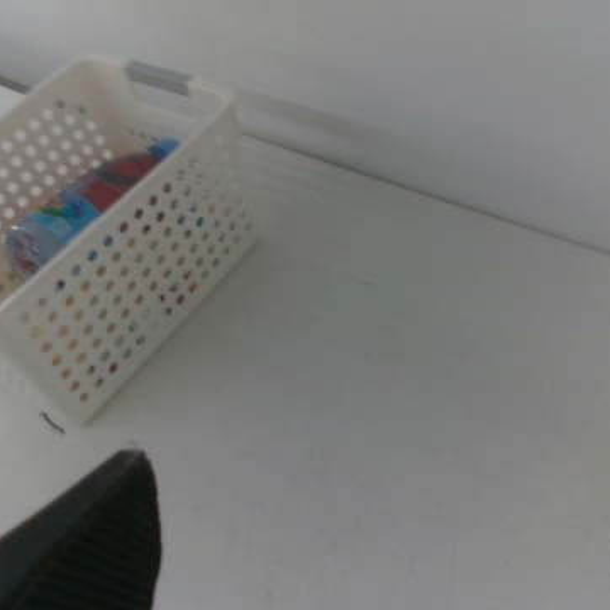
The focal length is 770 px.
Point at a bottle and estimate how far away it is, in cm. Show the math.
Pixel: (58, 221)
Opposite edges: (10, 262), (132, 154)
Size in pixels = sqrt((132 - 10)^2 + (262 - 154)^2) = 163 px
Actual size: about 13.6 cm
Depth = focal length * actual size / size in pixels = 770 * 13.6 / 163 = 64.2 cm
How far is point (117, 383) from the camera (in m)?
0.60
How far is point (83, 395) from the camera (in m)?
0.57
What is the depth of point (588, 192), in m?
0.59
